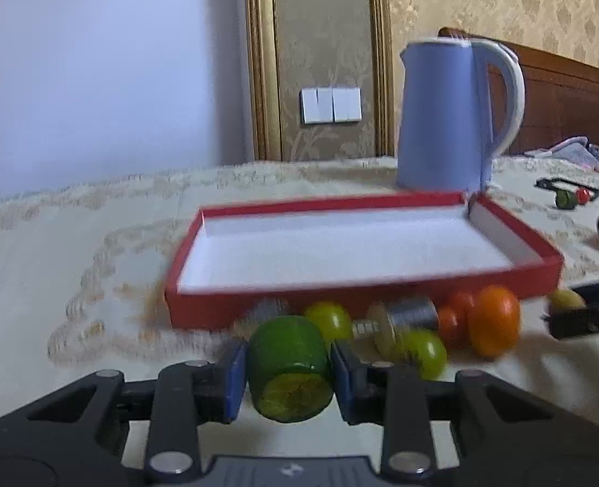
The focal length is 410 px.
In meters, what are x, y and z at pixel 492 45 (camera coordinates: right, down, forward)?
(0.264, -0.269, 0.462)

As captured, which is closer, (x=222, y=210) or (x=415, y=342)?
(x=415, y=342)

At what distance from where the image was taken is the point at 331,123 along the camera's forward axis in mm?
1049

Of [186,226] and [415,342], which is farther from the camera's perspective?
[186,226]

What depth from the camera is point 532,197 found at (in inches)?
21.48

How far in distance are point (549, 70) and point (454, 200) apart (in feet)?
4.220

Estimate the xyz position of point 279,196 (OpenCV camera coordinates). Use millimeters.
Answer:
(-29, -67, 574)

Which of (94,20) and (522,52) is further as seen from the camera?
(522,52)

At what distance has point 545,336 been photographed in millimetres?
241

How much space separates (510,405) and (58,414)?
4.00 inches

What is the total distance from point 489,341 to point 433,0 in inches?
48.68

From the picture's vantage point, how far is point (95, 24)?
2.697 feet

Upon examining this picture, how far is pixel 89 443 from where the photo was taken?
60 mm

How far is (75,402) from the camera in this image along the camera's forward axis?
3.08 inches

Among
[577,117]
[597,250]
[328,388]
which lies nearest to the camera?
[328,388]

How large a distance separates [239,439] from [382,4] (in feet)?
3.674

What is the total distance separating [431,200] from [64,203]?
567 millimetres

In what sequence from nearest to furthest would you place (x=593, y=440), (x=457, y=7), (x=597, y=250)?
(x=593, y=440) → (x=597, y=250) → (x=457, y=7)

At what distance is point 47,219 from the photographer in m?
0.526

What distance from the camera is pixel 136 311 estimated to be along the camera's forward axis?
295 millimetres

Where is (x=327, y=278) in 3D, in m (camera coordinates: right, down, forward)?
(0.023, 0.029, 0.336)

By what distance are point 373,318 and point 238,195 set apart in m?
0.384

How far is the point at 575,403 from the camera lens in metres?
0.180
